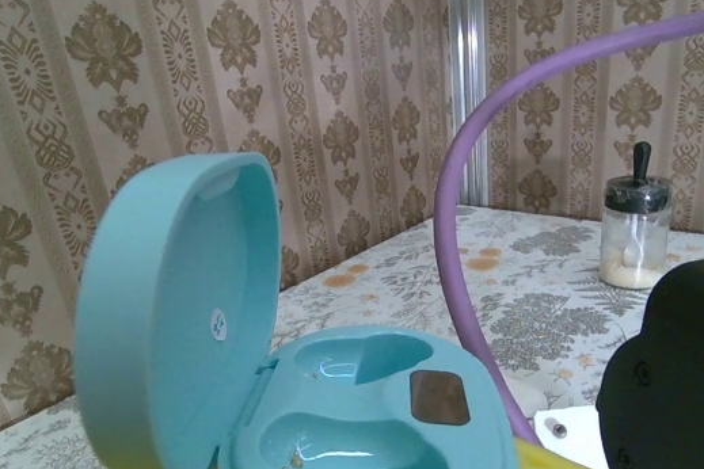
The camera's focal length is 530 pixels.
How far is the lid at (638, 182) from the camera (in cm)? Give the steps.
Real size ~ 7.0 cm
Opposite edges: (638, 143), (638, 213)
Size in the image = 213 - 143 = 70 px
Distance = focal length * real size / size in the image = 530 * 7.0 / 70 = 53.0 cm
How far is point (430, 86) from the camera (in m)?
0.83
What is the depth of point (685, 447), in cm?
11.8
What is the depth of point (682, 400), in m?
0.12
